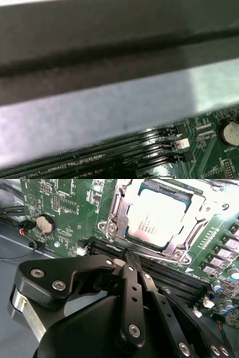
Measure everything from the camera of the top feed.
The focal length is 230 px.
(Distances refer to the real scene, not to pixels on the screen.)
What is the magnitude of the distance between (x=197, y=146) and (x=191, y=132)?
0.012 meters

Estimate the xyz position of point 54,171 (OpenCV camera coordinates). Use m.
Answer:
(-0.047, 0.060, 0.162)

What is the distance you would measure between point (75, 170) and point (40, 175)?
25 millimetres

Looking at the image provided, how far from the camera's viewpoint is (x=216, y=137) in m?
0.199

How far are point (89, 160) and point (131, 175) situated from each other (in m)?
0.052

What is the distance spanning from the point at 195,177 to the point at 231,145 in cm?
4.2

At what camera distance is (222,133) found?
7.73 inches

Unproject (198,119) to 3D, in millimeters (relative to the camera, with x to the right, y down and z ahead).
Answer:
(68, 26, 198)

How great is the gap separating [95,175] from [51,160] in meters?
0.035

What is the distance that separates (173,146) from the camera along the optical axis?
0.576 feet

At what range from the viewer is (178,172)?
0.606 feet

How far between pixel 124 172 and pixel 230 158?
114 millimetres

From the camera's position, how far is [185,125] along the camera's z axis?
190 mm

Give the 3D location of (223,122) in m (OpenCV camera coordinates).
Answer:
(0.091, 0.029, 0.202)

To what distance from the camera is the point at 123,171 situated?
0.441ft

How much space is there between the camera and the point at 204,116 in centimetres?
20.0

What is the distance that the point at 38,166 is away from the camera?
0.160 meters

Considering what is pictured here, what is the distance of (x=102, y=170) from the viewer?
170 millimetres
